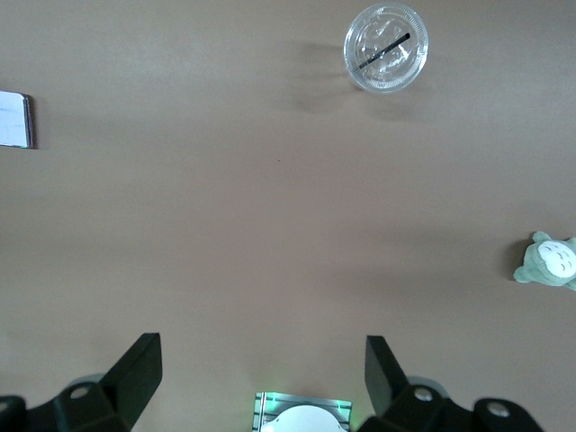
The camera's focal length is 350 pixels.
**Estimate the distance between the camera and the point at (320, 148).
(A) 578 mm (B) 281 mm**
A

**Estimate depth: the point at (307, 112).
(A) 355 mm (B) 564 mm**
B

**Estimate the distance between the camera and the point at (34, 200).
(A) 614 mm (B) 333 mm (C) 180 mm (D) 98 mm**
A

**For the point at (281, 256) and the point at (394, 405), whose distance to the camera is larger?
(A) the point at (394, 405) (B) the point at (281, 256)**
B

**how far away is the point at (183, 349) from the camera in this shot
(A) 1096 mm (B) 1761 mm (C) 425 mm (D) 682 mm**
D

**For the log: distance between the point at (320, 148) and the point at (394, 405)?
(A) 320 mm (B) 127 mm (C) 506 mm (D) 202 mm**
C

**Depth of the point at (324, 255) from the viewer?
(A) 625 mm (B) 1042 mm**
A

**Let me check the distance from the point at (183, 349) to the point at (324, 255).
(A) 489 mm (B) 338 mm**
B

